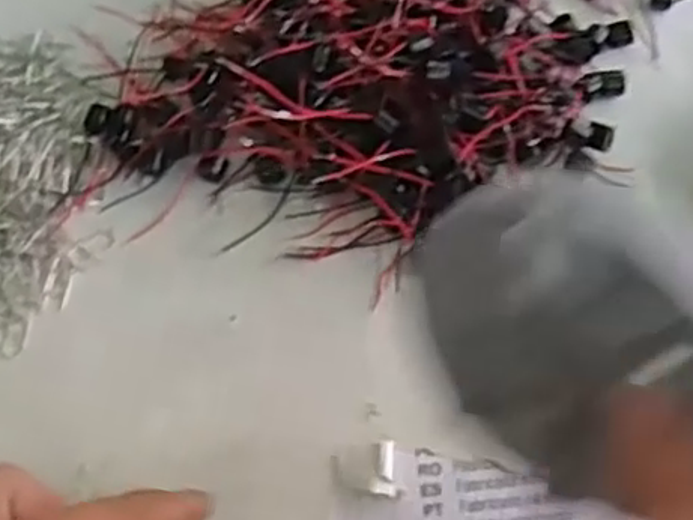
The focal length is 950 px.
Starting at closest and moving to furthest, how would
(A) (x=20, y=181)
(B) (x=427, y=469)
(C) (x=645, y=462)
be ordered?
(C) (x=645, y=462), (B) (x=427, y=469), (A) (x=20, y=181)

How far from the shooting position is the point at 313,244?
387mm

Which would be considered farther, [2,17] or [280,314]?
[2,17]

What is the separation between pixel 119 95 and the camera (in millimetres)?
408

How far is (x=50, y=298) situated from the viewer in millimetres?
380

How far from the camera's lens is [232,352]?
14.71 inches

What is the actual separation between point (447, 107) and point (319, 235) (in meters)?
0.074

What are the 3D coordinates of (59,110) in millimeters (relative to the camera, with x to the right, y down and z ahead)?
(-126, -66, 412)

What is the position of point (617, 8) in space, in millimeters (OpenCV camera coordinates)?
(125, -116, 428)

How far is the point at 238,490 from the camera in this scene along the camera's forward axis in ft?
1.157

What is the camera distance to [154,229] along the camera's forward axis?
39.3cm

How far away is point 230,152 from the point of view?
1.310 ft

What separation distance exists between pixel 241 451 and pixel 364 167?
0.119 meters

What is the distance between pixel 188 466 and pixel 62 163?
139 millimetres

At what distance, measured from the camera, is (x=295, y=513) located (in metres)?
0.347

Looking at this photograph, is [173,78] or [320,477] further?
[173,78]

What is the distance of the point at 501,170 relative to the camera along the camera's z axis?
388 millimetres

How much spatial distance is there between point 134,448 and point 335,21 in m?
0.190

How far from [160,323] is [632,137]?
21.3cm

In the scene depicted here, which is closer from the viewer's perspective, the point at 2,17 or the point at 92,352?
the point at 92,352

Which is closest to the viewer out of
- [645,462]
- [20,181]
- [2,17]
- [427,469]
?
[645,462]

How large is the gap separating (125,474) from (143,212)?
0.347 feet

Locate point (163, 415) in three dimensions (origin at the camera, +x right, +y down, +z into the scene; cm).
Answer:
(-7.0, 5.9, 36.6)
